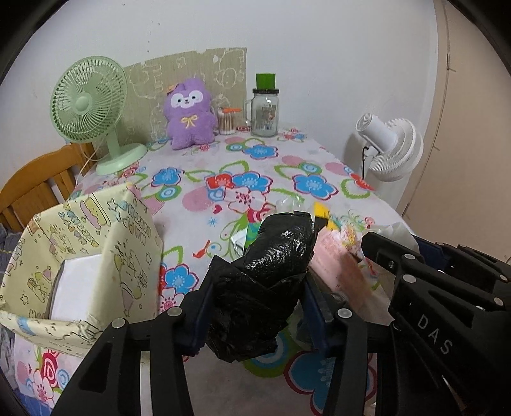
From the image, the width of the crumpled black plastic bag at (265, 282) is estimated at 54 millimetres.
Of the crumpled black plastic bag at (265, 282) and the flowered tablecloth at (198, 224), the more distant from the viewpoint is the flowered tablecloth.
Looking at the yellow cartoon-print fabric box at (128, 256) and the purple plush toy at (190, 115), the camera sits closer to the yellow cartoon-print fabric box.
